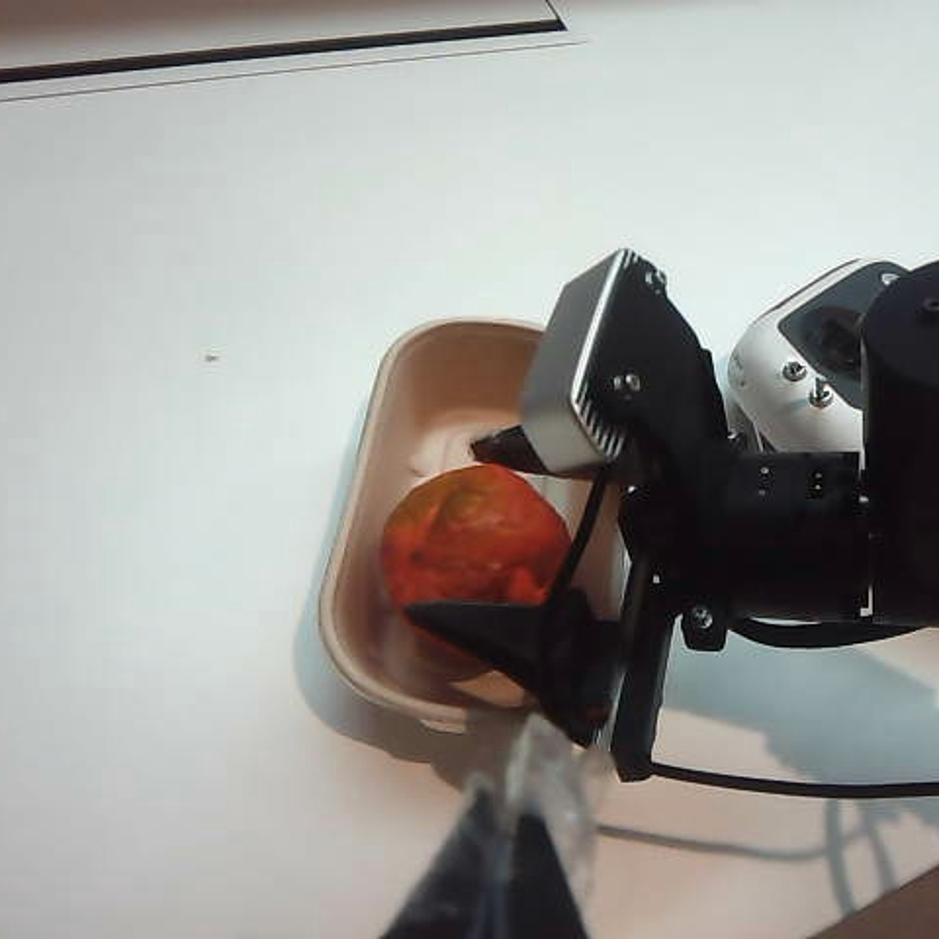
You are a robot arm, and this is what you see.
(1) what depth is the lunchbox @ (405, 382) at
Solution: 40.3 cm.
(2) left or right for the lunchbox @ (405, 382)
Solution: Left.
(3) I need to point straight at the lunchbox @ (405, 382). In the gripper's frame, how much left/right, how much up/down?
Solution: Left by 7.7 cm, then down by 8.0 cm.
